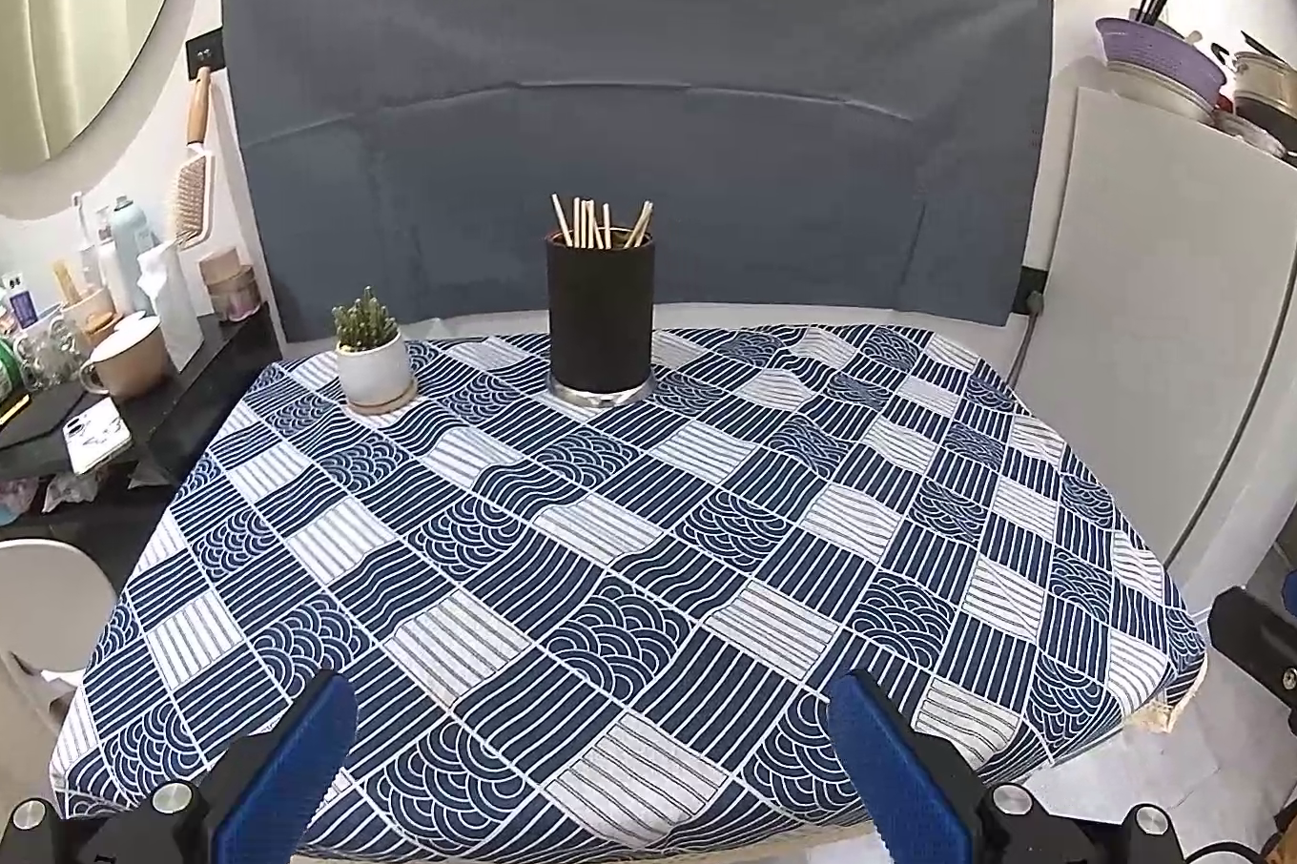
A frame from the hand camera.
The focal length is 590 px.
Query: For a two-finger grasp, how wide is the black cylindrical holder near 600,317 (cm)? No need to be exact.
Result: approximately 10 cm
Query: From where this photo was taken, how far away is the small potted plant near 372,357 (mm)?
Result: approximately 543 mm
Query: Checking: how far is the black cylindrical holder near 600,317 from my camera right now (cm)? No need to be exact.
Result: approximately 53 cm
